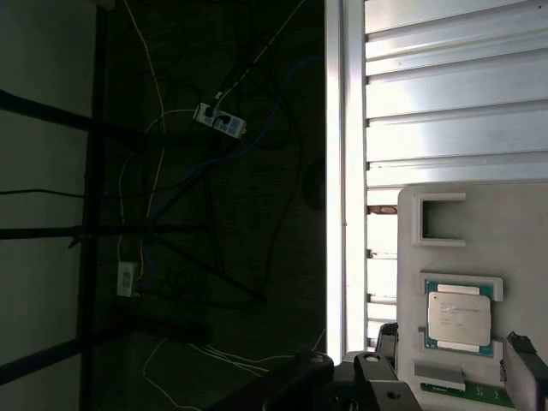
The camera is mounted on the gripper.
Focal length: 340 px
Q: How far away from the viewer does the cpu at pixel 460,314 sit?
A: 237mm
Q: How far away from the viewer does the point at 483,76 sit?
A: 256mm
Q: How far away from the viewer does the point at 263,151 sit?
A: 1232mm
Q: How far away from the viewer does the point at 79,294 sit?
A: 1494mm
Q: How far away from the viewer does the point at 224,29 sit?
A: 1324mm
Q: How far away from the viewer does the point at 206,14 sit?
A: 1365mm
